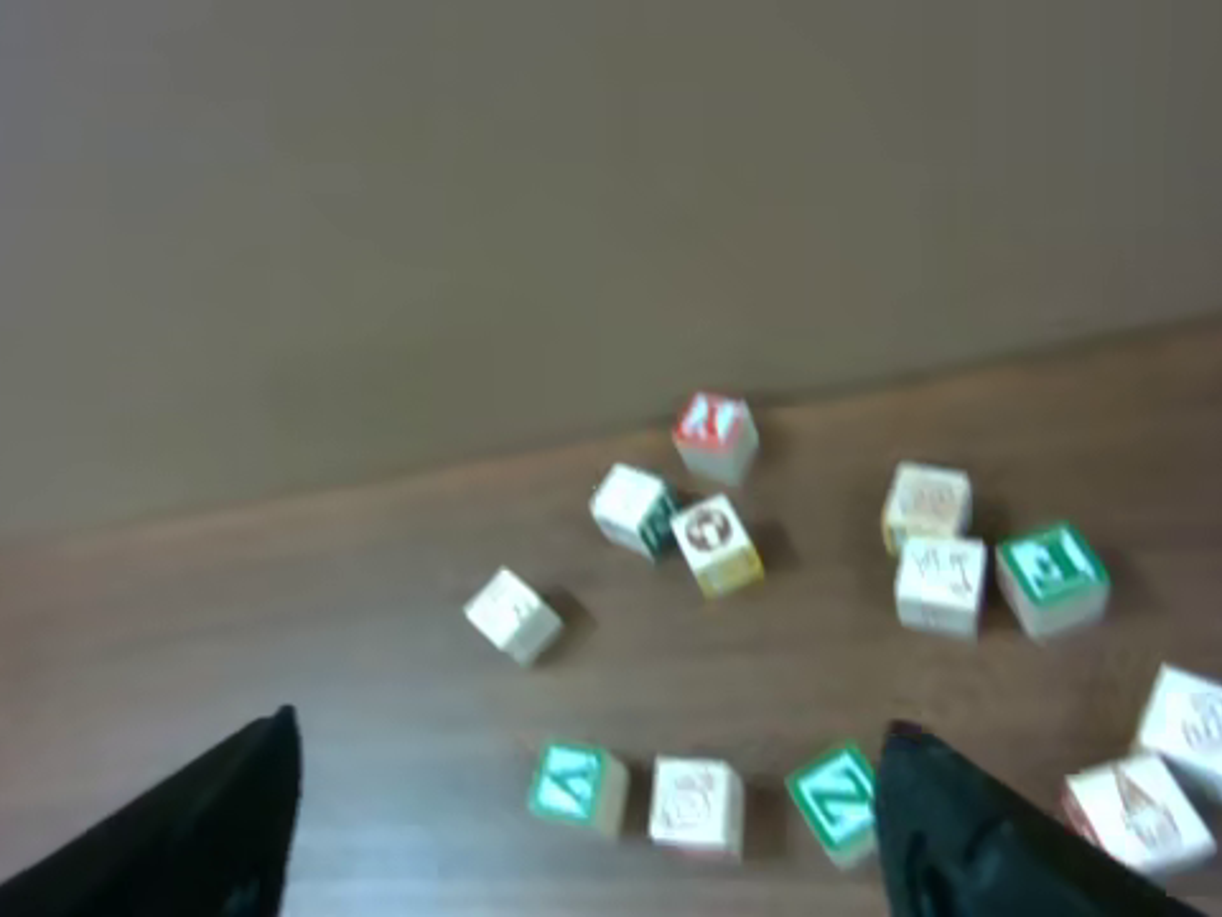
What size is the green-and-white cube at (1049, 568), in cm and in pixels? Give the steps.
Actual size ≈ 4.1 cm
Endpoints: (1036, 532), (1072, 628)
Apparent size = √((1072 − 1036)² + (628 − 532)²) = 103 px
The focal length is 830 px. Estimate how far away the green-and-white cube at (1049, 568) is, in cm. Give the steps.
Distance = focal length × actual size / apparent size = 830 × 4.1 / 103 = 33.0 cm
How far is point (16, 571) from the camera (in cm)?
61.3
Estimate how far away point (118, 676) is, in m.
0.513
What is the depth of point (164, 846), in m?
0.066
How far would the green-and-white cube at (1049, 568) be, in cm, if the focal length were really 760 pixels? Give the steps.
Distance = focal length × actual size / apparent size = 760 × 4.1 / 103 = 30.3 cm
